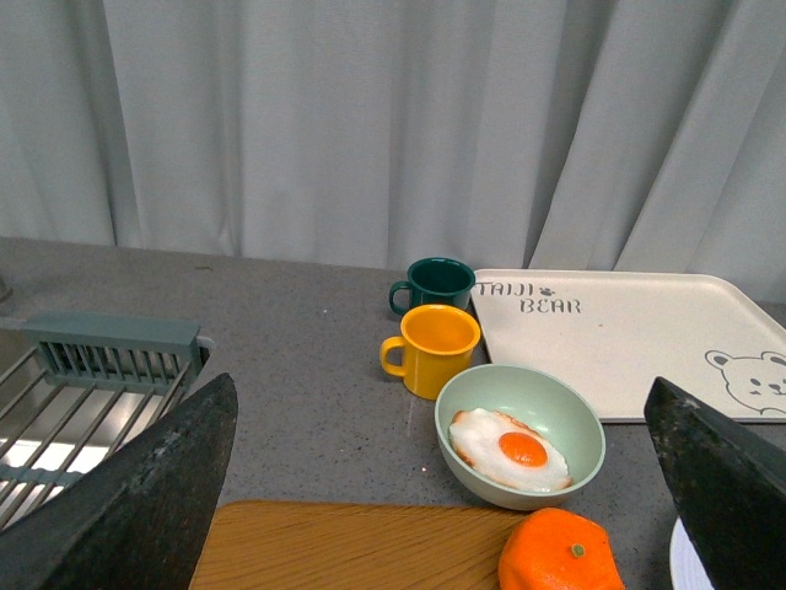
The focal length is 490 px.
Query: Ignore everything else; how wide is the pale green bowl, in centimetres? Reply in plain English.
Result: I'd estimate 13.4 cm.
